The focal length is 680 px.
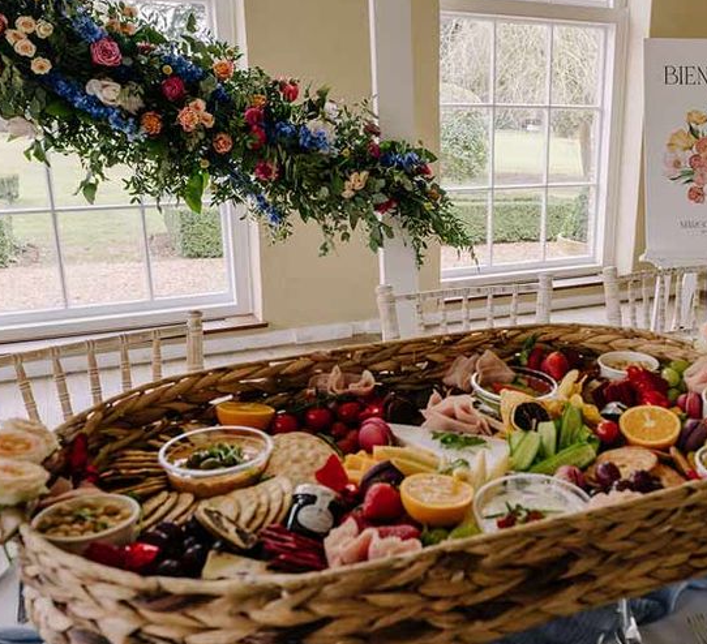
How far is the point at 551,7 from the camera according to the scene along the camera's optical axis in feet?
13.0

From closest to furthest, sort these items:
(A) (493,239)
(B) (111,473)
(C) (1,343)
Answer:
(B) (111,473)
(C) (1,343)
(A) (493,239)

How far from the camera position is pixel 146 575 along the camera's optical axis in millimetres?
510

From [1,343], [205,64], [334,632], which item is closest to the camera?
[334,632]

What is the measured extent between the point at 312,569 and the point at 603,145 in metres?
4.33

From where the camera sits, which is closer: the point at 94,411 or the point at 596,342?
the point at 94,411

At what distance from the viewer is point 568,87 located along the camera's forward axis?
4159mm

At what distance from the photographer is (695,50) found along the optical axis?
9.45 ft

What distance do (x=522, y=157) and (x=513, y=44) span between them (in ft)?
2.07

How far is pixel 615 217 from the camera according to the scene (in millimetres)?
4460

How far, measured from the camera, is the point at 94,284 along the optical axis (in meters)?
3.48

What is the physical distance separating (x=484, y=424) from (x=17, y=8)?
1.10m

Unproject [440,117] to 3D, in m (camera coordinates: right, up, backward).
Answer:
(0.47, 1.12, -3.77)

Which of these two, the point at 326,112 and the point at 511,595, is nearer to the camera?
the point at 511,595

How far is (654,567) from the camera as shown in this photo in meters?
0.56

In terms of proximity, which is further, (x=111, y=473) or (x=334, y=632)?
(x=111, y=473)

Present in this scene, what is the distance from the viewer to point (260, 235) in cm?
347

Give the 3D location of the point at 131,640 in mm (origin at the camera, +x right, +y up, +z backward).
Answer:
(-151, -216, -452)

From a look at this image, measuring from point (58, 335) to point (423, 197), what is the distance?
2392 millimetres

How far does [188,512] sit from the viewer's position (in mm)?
649

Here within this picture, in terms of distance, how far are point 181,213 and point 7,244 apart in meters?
0.85

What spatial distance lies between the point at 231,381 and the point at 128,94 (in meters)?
0.74

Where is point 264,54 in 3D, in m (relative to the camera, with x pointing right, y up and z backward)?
(-0.44, 1.31, -3.34)
